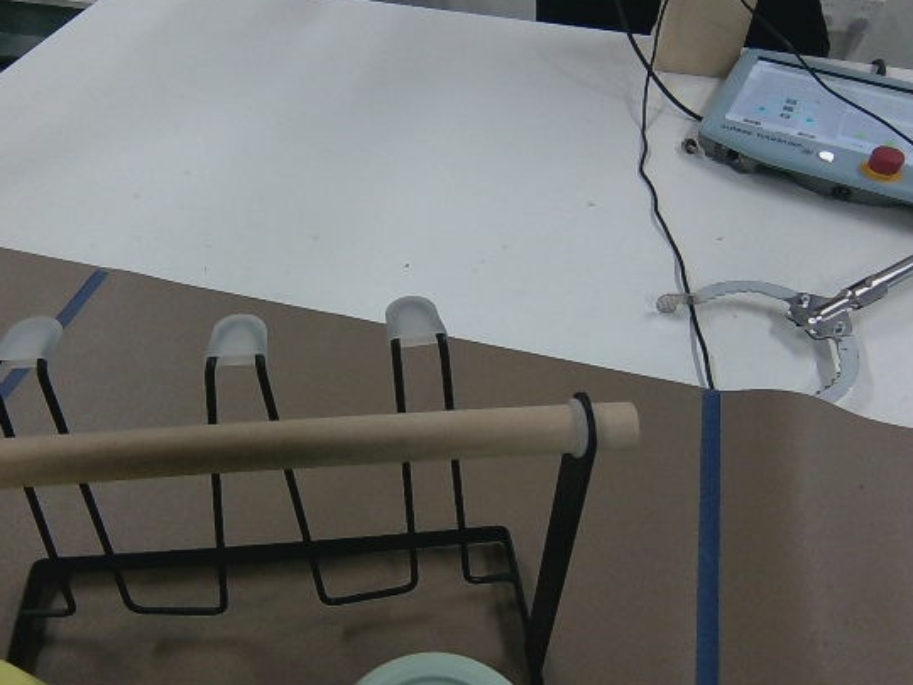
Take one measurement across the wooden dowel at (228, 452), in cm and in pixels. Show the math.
Actual size ≈ 1.3 cm
Opposite edges: (227, 425), (230, 470)
Size in pixels = sqrt((230 - 227)^2 + (470 - 425)^2) = 45 px
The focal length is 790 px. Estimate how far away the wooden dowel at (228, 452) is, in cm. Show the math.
Distance = focal length * actual size / size in pixels = 790 * 1.3 / 45 = 22.8 cm
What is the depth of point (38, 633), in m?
0.36
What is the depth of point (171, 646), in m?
0.36
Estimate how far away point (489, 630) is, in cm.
36.4
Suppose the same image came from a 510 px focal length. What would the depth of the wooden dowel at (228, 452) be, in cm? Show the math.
Distance = focal length * actual size / size in pixels = 510 * 1.3 / 45 = 14.7 cm
